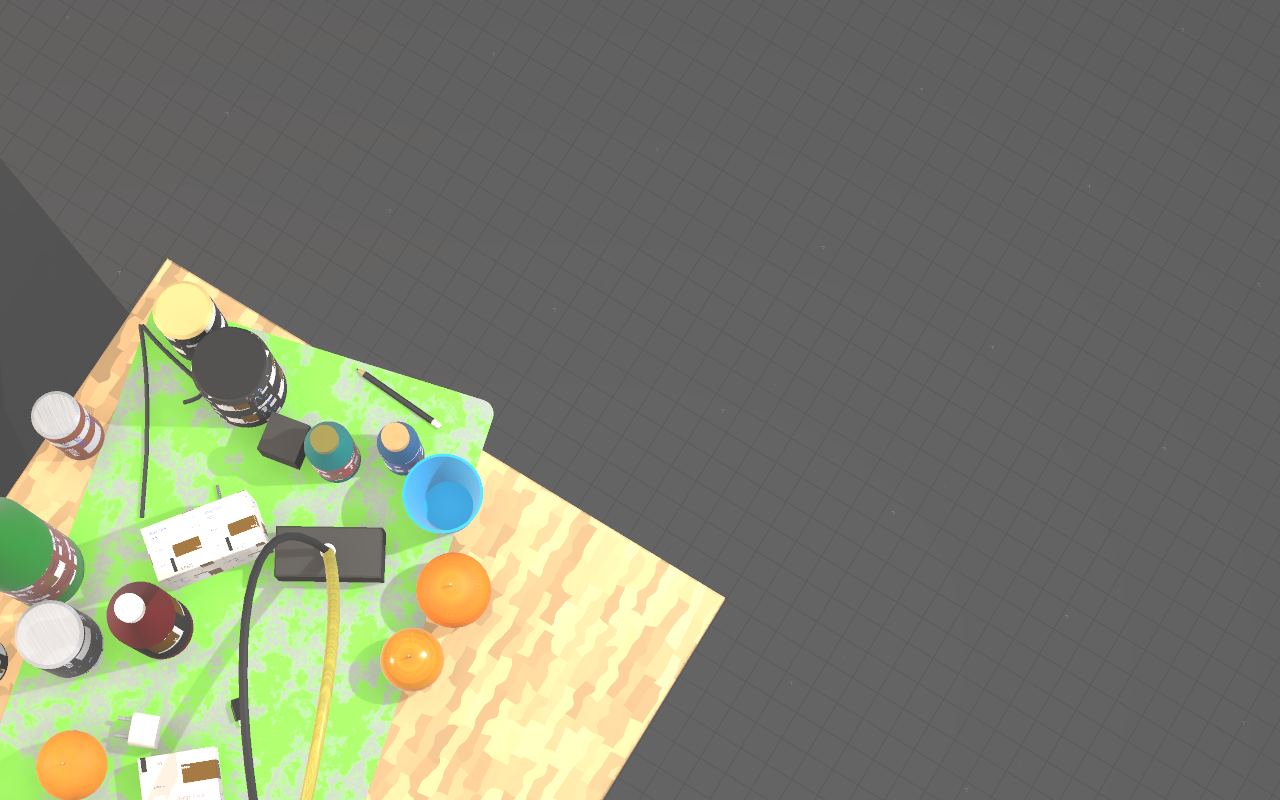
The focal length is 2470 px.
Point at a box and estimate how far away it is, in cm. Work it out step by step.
Pixel: (206, 540)
Edges: (152, 561), (262, 520)
Apparent size = sqrt((262 - 152)**2 + (561 - 520)**2) = 117 px
True size ~ 12.7 cm
Depth = focal length * true size / apparent size = 2470 * 12.7 / 117 = 268.1 cm
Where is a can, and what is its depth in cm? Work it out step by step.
Pixel: (186, 315)
Edges: (165, 288), (203, 336)
Apparent size = sqrt((203 - 165)**2 + (336 - 288)**2) = 61 px
True size ~ 6.9 cm
Depth = focal length * true size / apparent size = 2470 * 6.9 / 61 = 279.4 cm
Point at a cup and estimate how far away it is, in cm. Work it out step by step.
Pixel: (443, 493)
Edges: (403, 493), (482, 493)
Apparent size = 482 - 403 = 79 px
True size ~ 9.0 cm
Depth = focal length * true size / apparent size = 2470 * 9.0 / 79 = 281.4 cm
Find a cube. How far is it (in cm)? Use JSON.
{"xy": [284, 440], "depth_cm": 274.2}
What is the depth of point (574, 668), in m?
2.74
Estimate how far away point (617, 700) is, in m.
2.73
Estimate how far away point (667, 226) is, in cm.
382.1
